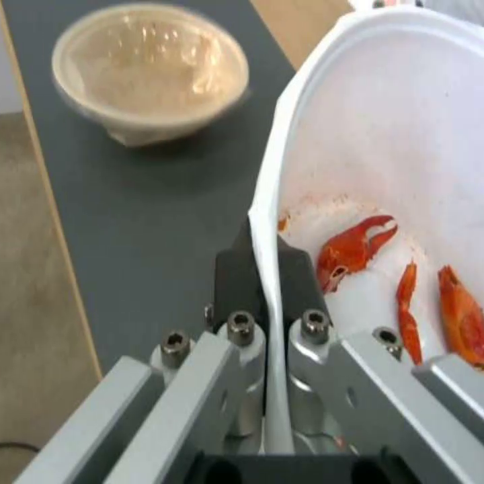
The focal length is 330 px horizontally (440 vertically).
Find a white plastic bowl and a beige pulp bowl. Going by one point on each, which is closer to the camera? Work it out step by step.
White plastic bowl: pixel (435, 153), depth ≈ 19.3 cm
Beige pulp bowl: pixel (151, 70), depth ≈ 40.8 cm
Compare the depths: 19.3 < 40.8
Answer: white plastic bowl
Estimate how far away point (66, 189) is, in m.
0.346
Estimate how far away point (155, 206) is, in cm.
36.9
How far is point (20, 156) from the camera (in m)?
1.158
